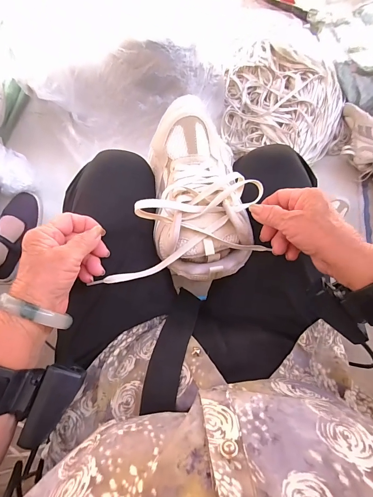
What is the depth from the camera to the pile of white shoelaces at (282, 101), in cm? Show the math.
Opposite edges: (309, 49), (309, 164)
Real size across the view ~ 30.4 cm
Apparent size = 164 - 49 = 115 px
Focal length ~ 300 px
Depth = focal length * real size / apparent size = 300 * 30.4 / 115 = 79.3 cm
